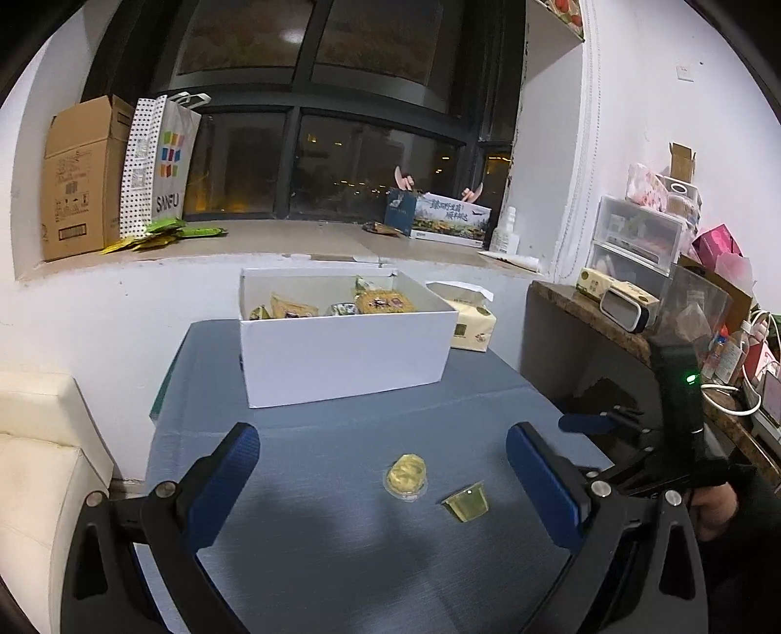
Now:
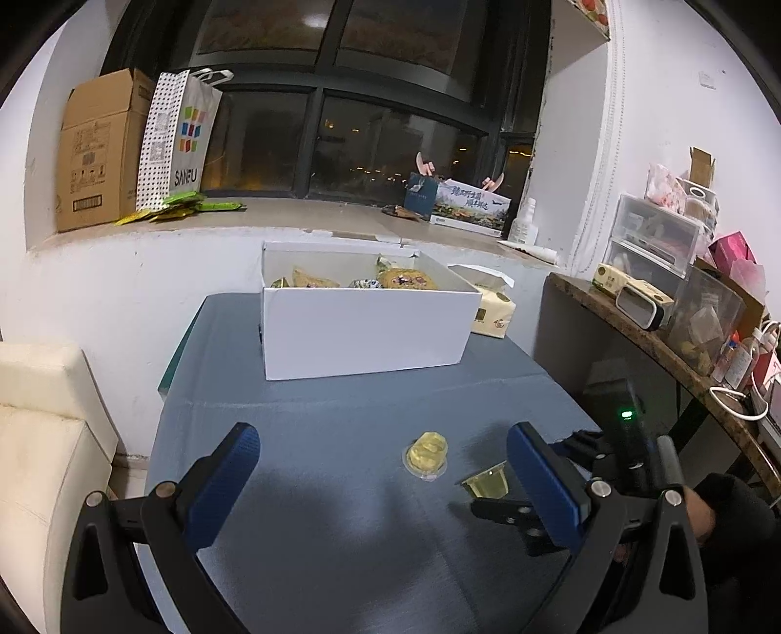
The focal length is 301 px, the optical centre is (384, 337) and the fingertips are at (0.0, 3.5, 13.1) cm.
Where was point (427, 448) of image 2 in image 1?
[406, 470]
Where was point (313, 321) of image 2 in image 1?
[290, 350]
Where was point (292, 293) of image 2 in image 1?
[268, 324]
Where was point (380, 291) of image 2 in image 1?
[356, 317]
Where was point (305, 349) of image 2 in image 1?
[285, 378]
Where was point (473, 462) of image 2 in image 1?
[453, 481]
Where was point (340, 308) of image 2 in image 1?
[317, 335]
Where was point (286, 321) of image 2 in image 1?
[266, 351]
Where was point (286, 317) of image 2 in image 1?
[266, 347]
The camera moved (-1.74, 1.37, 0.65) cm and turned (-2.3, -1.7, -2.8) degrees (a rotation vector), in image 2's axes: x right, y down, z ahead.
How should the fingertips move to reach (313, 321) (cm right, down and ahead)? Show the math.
Match in image 1: (290, 350)
Lens distortion: too large to triangulate
Depth by eye ≈ 31.6 cm
Right of the camera ≈ -7.6 cm
Down from the camera ≈ -1.8 cm
From the fingertips = (right, down, depth) - fingertips = (-7.6, -1.8, 31.6) - (0.0, 3.5, 13.1) = (-7.6, -5.3, 18.5) cm
Between the fingers? no
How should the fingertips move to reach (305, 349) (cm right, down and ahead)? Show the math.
Match in image 1: (285, 378)
Lens distortion: too large to triangulate
Depth by eye ≈ 33.2 cm
Right of the camera ≈ -9.0 cm
Down from the camera ≈ 1.4 cm
From the fingertips = (right, down, depth) - fingertips = (-9.0, 1.4, 33.2) - (0.0, 3.5, 13.1) = (-9.0, -2.1, 20.1) cm
Between the fingers? no
